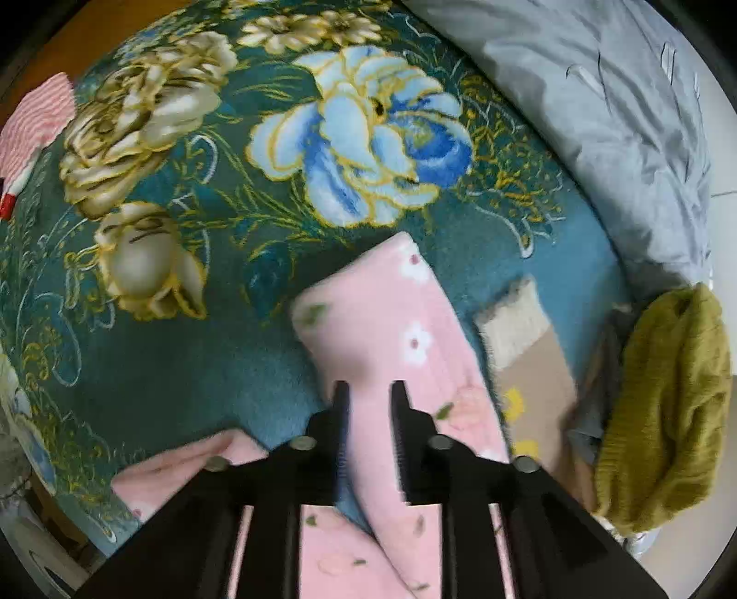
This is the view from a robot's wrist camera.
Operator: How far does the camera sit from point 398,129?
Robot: Around 7.9 inches
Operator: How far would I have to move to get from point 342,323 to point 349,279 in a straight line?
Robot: Around 1.1 inches
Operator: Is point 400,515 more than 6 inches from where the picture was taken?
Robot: Yes
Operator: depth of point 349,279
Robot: Around 7.1 inches
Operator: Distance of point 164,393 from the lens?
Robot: Around 6.5 inches
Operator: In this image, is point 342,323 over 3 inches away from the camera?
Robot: Yes
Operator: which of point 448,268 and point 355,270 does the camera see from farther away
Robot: Point 448,268
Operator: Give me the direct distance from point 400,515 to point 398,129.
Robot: Around 12.8 inches
